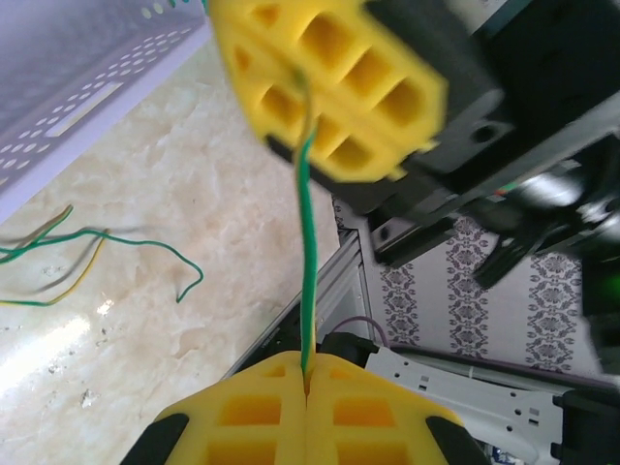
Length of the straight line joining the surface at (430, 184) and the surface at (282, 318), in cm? 47.5 centimeters.
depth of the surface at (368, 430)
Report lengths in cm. 6.1 centimeters.
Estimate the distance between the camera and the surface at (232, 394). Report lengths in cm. 7.2 centimeters.
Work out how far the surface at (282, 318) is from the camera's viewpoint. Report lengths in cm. 55.7 centimeters.
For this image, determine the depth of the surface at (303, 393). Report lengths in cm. 7.2 centimeters.
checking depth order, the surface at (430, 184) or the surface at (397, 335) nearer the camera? The surface at (430, 184).
